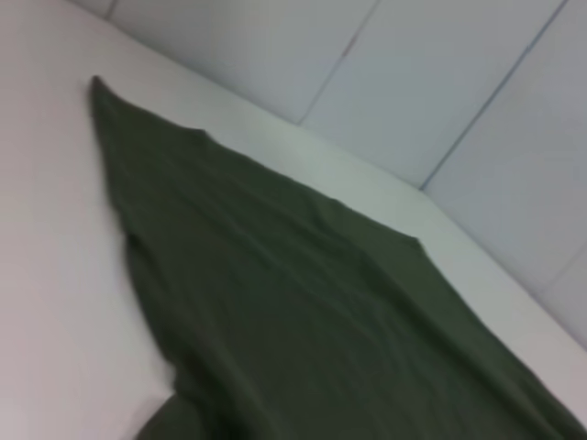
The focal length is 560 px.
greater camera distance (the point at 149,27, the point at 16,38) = point at 149,27
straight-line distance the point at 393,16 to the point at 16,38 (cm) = 70.3
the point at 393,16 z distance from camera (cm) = 106.6
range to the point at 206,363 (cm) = 32.2
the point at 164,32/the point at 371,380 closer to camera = point at 371,380
